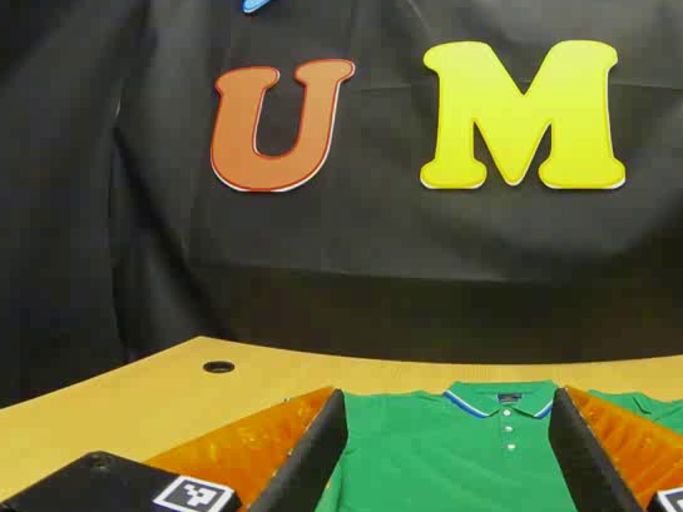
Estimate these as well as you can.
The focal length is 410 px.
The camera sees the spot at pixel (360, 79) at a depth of 26.1 in.
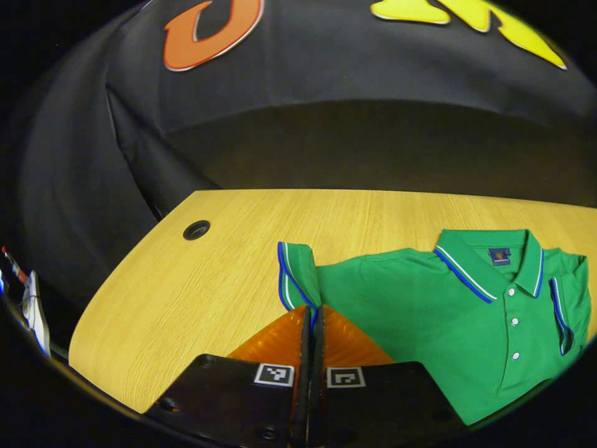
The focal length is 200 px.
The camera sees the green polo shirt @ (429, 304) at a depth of 5.3 in.
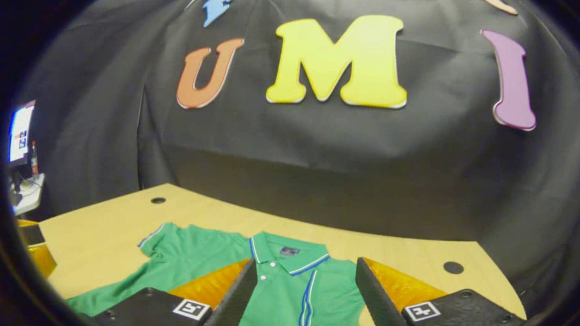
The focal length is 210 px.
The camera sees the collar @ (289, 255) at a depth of 14.4 in.
